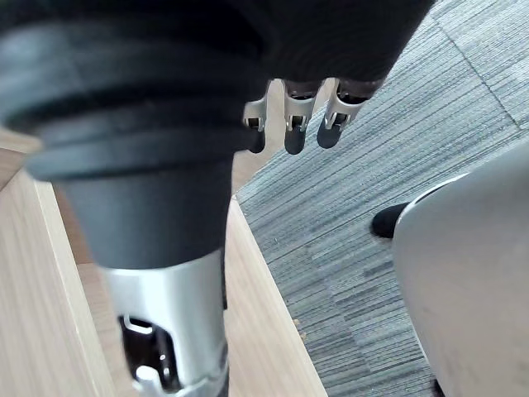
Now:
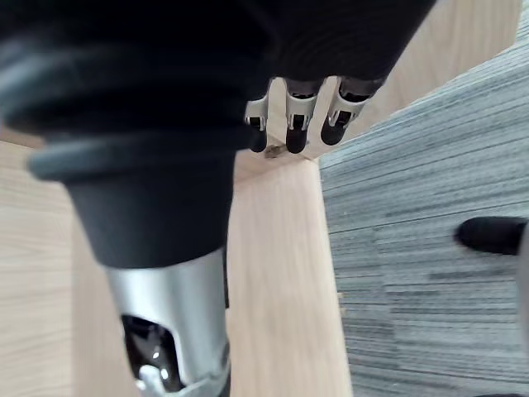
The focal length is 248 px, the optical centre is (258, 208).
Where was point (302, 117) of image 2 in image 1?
on the gripper
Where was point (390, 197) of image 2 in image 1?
[309, 213]
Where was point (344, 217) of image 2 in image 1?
[276, 244]
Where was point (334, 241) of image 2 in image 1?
[275, 270]
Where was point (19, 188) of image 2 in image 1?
out of view
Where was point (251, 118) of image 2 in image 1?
on the gripper
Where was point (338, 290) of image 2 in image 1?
[293, 317]
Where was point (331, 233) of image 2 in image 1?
[269, 263]
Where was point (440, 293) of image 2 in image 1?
[378, 286]
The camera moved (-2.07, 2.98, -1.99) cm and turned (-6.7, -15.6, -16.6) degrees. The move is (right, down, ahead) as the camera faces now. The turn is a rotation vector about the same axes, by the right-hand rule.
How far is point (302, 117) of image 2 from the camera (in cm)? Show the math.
Match in image 1: it moves with the camera, so can't triangulate
Depth ≈ 16.6 cm
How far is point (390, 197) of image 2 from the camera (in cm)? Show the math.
Match in image 1: (309, 213)
Lens distortion: small
Without the rotation = (309, 213) rotated by (6.7, 15.6, 16.6) degrees = (385, 210)
Parallax in y = 210 - 197 = 13 px
Pixels from centre = 210 - 208 = 2 px
Depth = (focal length * move down - pixels from centre * move ahead) / parallax = (248 * 2.98 - 2 * (-1.99)) / 13 = (739.04 - (-3.98)) / 13 = 743.02 / 13 = 57.2 cm
